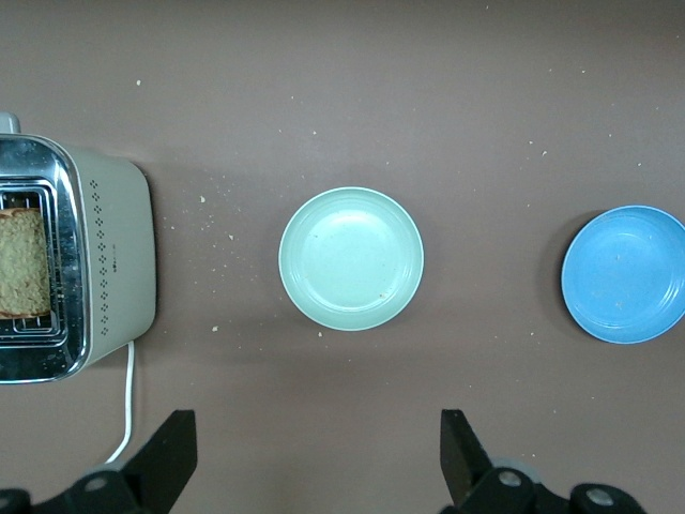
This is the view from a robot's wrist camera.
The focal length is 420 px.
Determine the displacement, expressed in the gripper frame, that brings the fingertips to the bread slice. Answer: left 30.1 cm, up 2.6 cm, forward 23.6 cm
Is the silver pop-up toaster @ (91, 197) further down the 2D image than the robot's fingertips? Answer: no
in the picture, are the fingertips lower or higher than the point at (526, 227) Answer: lower
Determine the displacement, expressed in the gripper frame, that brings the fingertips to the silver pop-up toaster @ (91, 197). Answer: left 25.2 cm, up 10.5 cm, forward 26.9 cm
